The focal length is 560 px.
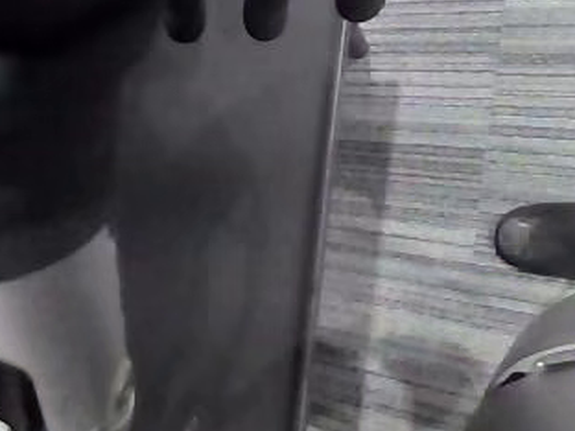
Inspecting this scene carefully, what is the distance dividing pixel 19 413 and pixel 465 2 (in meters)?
0.623

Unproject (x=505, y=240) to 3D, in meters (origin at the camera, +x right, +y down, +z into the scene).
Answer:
(0.206, 0.022, 0.581)

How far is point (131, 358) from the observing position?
175mm

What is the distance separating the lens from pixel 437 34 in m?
0.613

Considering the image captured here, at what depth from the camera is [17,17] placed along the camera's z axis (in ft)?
0.152

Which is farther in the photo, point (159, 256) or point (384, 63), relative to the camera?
point (384, 63)

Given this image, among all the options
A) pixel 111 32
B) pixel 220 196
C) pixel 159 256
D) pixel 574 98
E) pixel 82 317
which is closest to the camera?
pixel 111 32

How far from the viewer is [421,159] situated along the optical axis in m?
0.614

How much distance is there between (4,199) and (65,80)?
1.7 cm

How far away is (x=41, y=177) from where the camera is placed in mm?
61

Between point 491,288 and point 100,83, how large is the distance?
58.3cm

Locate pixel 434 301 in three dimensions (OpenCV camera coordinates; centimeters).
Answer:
(14.6, 8.6, 60.7)

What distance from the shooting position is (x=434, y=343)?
1.992 feet

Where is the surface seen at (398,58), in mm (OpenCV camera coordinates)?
(120, -174, 624)

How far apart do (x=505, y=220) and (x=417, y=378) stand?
18.3cm

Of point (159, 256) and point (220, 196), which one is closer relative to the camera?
point (159, 256)

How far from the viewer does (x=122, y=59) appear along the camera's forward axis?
0.191 ft

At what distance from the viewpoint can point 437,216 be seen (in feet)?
1.996

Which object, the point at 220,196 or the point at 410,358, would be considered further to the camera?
the point at 410,358

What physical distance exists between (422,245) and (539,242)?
103mm

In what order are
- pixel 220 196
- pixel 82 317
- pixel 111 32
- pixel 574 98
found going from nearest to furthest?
pixel 111 32 → pixel 82 317 → pixel 220 196 → pixel 574 98

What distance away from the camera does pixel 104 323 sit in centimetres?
8.8

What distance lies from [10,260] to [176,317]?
138mm
